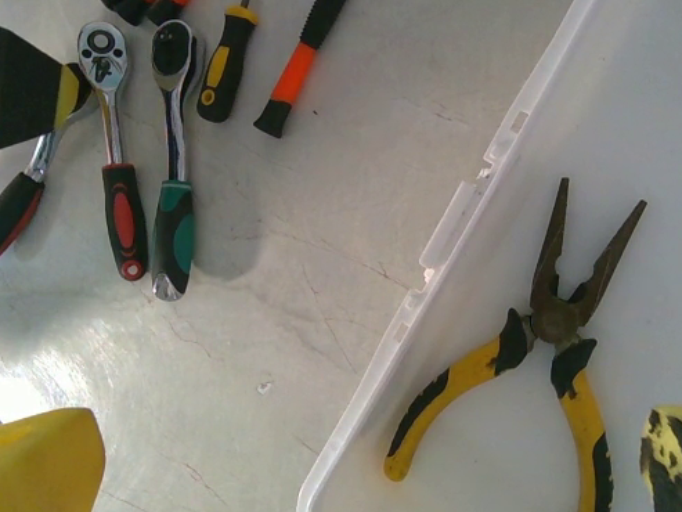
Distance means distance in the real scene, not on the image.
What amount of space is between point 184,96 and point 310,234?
0.348ft

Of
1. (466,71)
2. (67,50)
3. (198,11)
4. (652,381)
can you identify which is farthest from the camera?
(67,50)

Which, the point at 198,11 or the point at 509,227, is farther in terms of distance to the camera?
the point at 198,11

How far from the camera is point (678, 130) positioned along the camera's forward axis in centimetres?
20.9

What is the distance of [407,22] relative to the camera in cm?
25.5

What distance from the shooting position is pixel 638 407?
219 millimetres

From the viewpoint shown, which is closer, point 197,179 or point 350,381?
point 350,381

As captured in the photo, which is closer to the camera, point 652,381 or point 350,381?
point 652,381

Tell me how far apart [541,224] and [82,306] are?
0.278m

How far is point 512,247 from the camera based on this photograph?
0.775 ft

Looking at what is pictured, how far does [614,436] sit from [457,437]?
6.7 cm

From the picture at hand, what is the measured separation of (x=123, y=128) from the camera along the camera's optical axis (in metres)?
0.329

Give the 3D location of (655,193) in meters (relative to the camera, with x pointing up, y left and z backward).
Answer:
(0.025, -0.127, -0.213)

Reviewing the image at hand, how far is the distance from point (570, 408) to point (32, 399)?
333 mm

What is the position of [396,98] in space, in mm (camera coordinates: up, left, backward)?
(76, -27, -258)

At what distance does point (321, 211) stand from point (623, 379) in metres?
0.157

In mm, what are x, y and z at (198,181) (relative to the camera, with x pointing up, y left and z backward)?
(42, 80, -307)

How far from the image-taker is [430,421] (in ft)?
0.809

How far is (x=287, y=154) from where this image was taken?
0.284 metres

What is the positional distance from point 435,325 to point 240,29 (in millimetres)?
182

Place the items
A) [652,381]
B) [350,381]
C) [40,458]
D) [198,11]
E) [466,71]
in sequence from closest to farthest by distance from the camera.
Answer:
[40,458]
[652,381]
[466,71]
[350,381]
[198,11]

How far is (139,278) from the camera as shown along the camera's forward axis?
0.327 m

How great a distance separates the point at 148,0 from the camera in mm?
310
